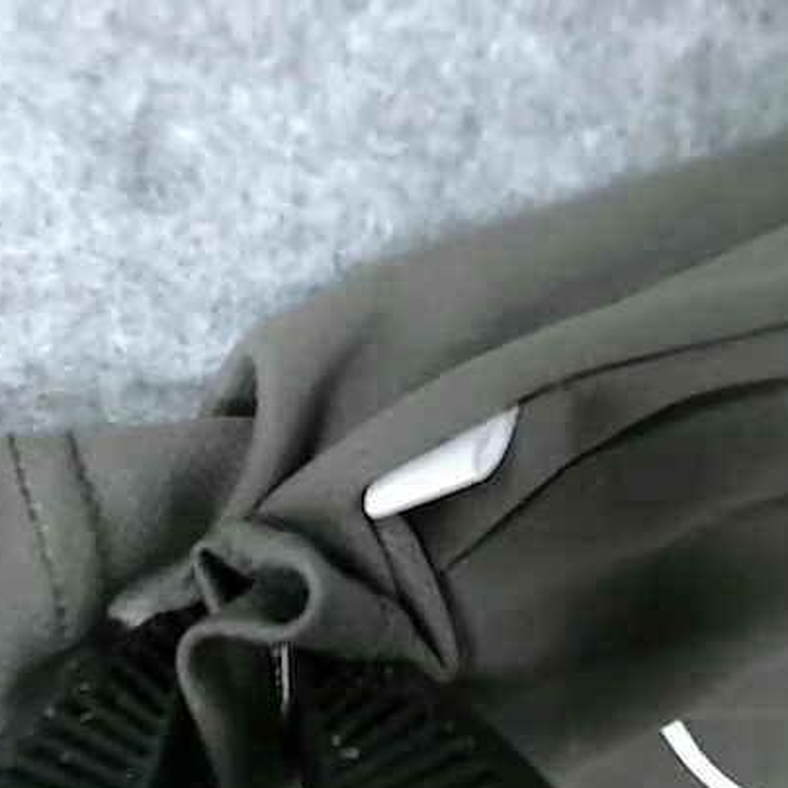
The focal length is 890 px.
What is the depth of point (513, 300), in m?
0.116
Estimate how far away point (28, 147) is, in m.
0.112
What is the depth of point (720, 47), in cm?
11.5
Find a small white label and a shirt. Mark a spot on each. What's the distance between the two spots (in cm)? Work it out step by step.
Small white label: at (442, 466), depth ≈ 11.7 cm
Shirt: at (628, 470), depth ≈ 12.7 cm
Difference across the image ≈ 2.8 cm
Depth difference = 12.7 − 11.7 = 1.0 cm
Straight-line distance = √(difference across the image² + depth difference²) = √(2.8² + 1.0²) = 3.0 cm
